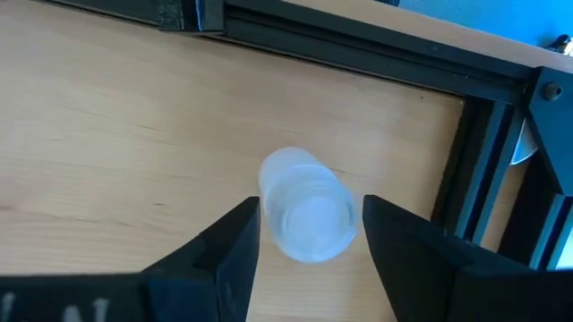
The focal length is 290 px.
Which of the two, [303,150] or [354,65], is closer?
[354,65]

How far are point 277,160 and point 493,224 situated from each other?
14.5 centimetres

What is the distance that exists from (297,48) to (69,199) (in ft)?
0.442

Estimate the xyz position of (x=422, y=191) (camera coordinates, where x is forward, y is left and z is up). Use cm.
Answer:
(16.9, -7.9, -2.0)

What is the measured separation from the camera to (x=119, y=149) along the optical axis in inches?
5.61

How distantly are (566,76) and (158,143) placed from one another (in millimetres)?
203

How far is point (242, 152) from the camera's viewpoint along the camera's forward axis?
0.494ft

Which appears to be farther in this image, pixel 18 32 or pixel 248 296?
pixel 18 32

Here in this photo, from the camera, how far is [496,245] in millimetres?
184

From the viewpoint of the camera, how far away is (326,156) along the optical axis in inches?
6.17

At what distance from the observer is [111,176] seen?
0.145 meters

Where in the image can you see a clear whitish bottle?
(307,207)

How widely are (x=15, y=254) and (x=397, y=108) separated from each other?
0.698 feet

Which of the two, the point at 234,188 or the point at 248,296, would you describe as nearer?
the point at 248,296

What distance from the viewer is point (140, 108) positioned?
0.140m

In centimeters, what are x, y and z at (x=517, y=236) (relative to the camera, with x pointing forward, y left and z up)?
(17.5, -14.1, -4.8)

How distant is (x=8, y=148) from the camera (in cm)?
13.6

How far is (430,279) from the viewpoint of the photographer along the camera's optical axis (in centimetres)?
6.7
